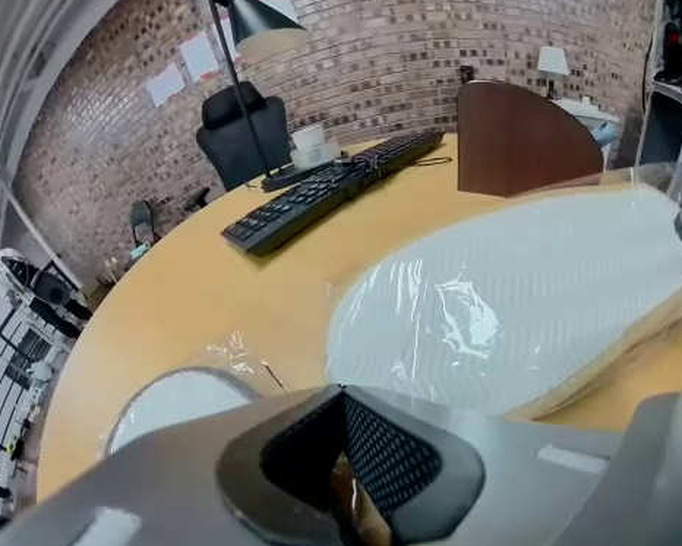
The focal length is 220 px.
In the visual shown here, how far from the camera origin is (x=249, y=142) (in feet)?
3.527

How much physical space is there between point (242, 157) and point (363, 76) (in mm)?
899

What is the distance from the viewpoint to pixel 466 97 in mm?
173

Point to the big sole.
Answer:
(533, 303)

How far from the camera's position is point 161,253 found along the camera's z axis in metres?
0.396

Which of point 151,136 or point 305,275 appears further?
point 151,136

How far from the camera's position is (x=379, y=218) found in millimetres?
247

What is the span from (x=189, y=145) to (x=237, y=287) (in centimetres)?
184.6

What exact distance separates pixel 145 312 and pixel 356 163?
372mm

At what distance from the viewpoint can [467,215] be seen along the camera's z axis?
0.690ft

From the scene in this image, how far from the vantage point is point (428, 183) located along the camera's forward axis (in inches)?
11.17

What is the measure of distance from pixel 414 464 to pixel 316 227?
251 millimetres

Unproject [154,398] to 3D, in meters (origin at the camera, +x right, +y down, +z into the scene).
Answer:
(-0.115, 0.077, 0.099)

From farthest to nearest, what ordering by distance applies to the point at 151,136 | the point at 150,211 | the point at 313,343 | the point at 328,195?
the point at 150,211, the point at 151,136, the point at 328,195, the point at 313,343

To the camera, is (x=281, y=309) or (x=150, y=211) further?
(x=150, y=211)

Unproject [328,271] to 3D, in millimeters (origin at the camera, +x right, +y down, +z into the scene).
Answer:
(-12, -1, 203)

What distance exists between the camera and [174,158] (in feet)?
4.660

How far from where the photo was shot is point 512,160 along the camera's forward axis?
0.185 m
